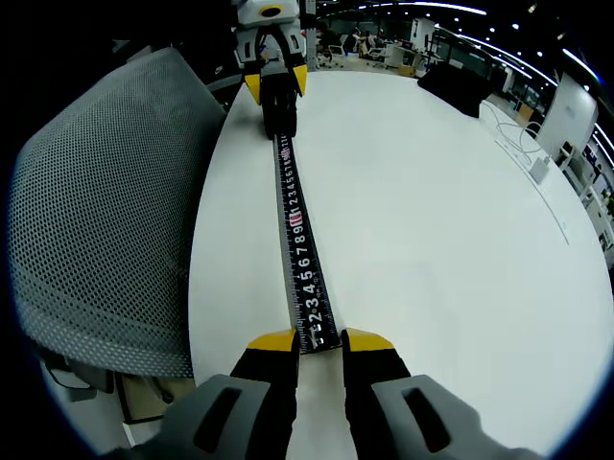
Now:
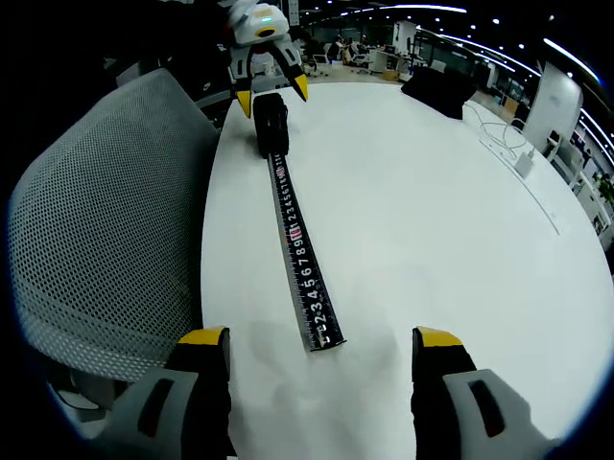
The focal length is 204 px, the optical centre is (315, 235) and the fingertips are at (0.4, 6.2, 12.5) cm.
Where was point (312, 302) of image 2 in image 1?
[307, 297]
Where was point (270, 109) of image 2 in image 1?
[277, 89]
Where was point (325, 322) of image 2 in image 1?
[321, 321]
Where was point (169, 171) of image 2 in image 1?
[173, 152]
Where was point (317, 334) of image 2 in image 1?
[309, 335]
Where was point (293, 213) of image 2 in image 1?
[294, 196]
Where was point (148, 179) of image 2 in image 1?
[151, 158]
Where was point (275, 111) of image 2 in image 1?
[283, 91]
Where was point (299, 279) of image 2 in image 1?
[296, 270]
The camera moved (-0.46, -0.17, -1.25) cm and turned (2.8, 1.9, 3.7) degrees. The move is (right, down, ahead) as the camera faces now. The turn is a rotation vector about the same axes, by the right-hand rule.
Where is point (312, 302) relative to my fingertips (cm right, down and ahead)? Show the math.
Same point in image 1: (307, 297)
Lens distortion: small
Corrected for the turn = (307, 297) rotated by (-2.8, -1.9, -3.7) degrees = (304, 309)
Parallax in x = 304 - 312 = -8 px, too small to triangulate
Depth ≈ 14.5 cm
Right of the camera = (x - centre x) · depth / focal length = (312 - 315) · 14.5 / 204 = -0.2 cm
Down from the camera = (y - centre y) · depth / focal length = (302 - 235) · 14.5 / 204 = 4.8 cm
From the fingertips = (right, down, depth) - fingertips = (-0.2, 4.8, 14.5) - (0.4, 6.2, 12.5) = (-0.6, -1.4, 2.0) cm
Would the fingertips close on that exact spot? no
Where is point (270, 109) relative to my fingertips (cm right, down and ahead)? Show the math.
Same point in image 1: (277, 89)
Lens distortion: too large to triangulate
Depth ≈ 22.9 cm
Right of the camera ≈ -6.0 cm
Down from the camera ≈ -16.7 cm
From the fingertips = (right, down, depth) - fingertips = (-6.0, -16.7, 22.9) - (0.4, 6.2, 12.5) = (-6.4, -22.9, 10.4) cm
Would the fingertips close on that exact spot? no
